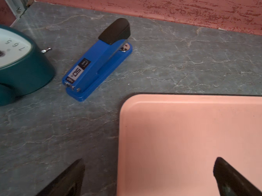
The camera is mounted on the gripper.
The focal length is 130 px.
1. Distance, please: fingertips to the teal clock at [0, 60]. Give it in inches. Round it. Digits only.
8
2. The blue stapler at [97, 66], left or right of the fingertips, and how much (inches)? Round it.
left 3
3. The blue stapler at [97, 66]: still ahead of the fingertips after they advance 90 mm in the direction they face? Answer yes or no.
Yes
